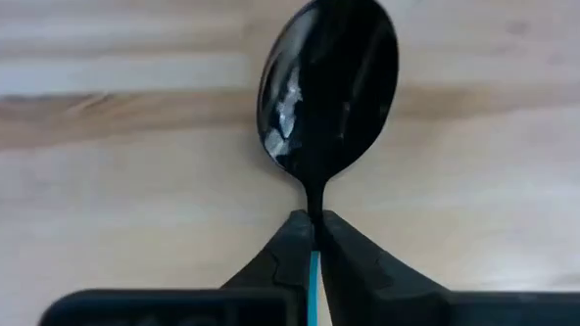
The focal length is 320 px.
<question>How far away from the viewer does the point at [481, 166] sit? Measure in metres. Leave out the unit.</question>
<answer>0.111</answer>
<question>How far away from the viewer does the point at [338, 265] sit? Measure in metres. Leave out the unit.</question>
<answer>0.075</answer>
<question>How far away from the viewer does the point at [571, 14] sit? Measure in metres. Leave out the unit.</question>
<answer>0.090</answer>
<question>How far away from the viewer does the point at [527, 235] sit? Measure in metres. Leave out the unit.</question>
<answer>0.130</answer>
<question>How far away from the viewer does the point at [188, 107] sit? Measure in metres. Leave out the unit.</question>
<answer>0.088</answer>
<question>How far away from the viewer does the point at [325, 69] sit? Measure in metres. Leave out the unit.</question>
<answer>0.088</answer>
